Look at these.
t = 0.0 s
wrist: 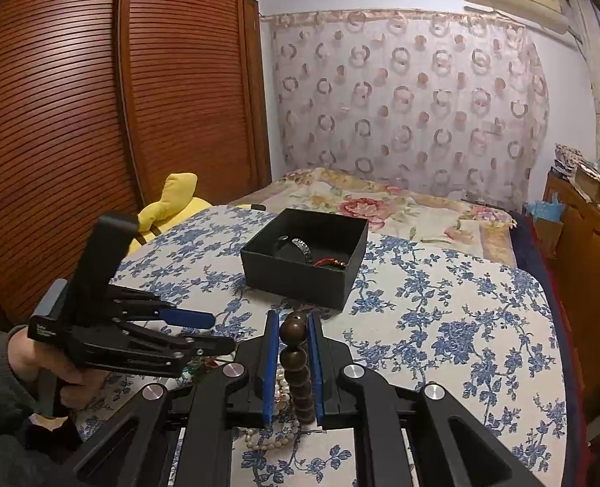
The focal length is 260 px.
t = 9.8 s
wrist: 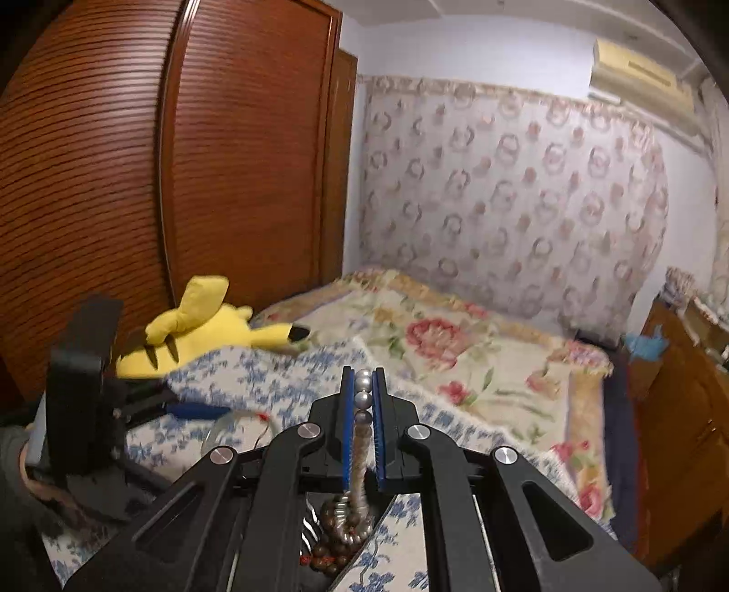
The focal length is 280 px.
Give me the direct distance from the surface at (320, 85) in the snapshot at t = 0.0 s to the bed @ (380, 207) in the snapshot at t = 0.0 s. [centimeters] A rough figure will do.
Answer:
136
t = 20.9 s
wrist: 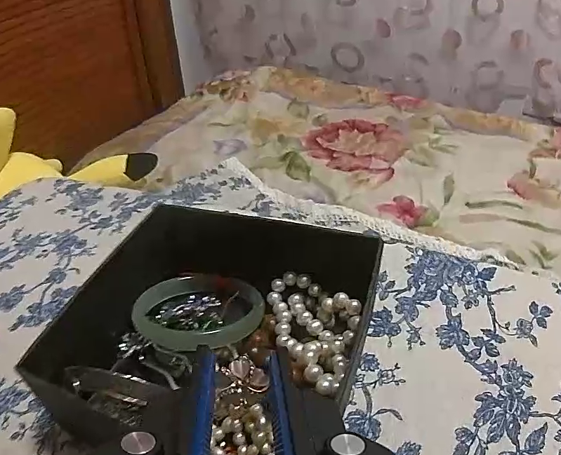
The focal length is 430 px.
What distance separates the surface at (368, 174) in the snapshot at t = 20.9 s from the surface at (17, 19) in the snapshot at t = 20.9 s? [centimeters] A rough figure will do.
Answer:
87
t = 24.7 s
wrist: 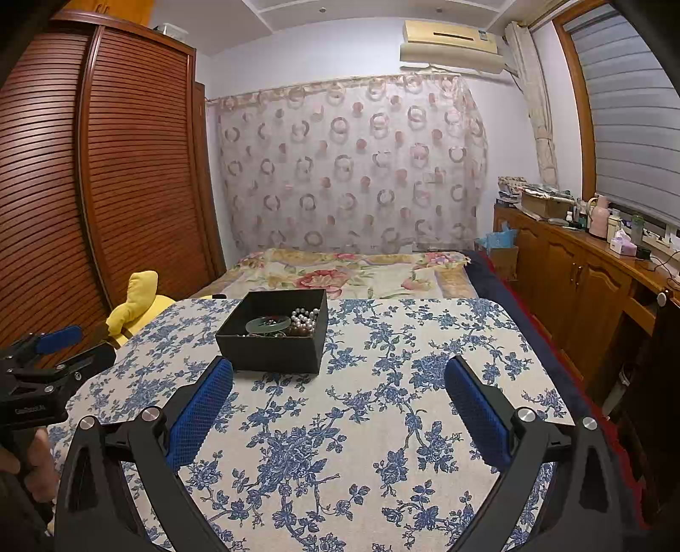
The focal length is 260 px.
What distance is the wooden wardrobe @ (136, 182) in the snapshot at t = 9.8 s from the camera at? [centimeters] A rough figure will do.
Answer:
55
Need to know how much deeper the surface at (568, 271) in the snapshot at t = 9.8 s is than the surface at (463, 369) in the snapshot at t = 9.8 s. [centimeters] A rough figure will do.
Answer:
60
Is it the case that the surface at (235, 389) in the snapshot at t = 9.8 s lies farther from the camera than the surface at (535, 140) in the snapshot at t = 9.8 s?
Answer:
no
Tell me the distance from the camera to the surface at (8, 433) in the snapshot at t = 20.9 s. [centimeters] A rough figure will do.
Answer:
18
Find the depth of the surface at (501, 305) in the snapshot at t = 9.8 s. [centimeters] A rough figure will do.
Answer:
184
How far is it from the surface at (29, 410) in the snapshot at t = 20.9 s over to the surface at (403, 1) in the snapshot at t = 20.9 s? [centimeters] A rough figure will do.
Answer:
195
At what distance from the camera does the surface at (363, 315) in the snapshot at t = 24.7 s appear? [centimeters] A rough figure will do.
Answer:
42
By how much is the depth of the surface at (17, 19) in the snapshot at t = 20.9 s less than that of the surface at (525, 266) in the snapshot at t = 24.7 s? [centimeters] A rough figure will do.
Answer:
71
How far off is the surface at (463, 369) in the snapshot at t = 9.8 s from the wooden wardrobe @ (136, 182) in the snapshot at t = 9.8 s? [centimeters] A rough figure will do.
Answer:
119
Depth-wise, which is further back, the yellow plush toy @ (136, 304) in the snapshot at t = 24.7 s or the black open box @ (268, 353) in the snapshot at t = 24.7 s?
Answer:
yellow plush toy
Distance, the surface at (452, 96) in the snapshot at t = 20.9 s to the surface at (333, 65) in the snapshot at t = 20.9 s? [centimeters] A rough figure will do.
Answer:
58
